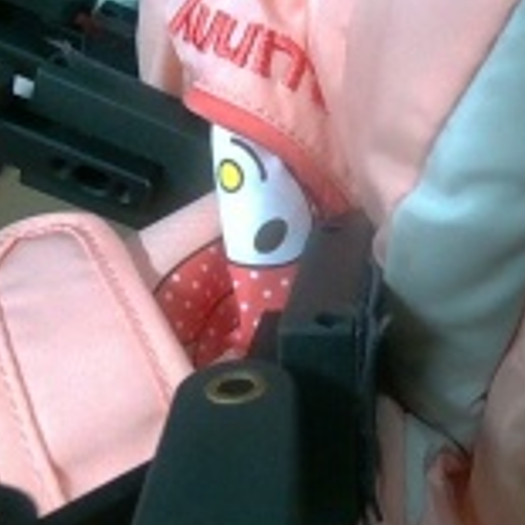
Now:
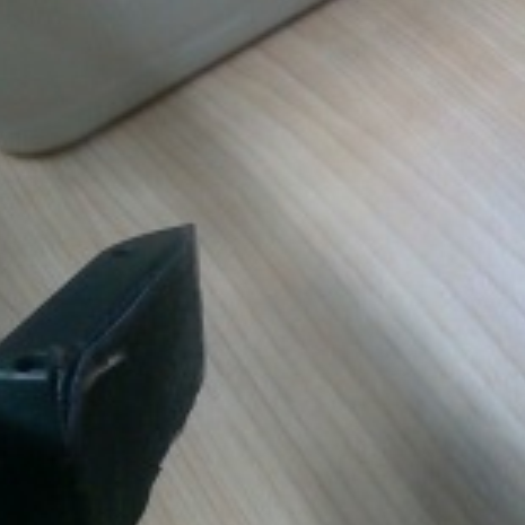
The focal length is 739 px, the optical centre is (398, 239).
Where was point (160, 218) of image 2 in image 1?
hidden
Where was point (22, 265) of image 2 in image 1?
hidden
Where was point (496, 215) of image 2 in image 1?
hidden
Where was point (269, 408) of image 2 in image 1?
hidden
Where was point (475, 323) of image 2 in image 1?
hidden
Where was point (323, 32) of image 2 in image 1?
hidden
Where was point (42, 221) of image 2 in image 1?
hidden
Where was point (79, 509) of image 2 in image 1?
on the gripper
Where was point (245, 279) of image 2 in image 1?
hidden
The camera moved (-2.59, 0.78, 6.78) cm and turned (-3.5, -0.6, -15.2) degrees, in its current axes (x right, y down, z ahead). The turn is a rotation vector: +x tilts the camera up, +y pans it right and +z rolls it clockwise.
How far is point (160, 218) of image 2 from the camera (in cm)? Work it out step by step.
Match in image 1: hidden, so can't triangulate
Estimated depth ≈ 20.8 cm
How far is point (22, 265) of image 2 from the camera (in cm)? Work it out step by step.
Match in image 1: hidden, so can't triangulate
Estimated depth ≈ 20.6 cm
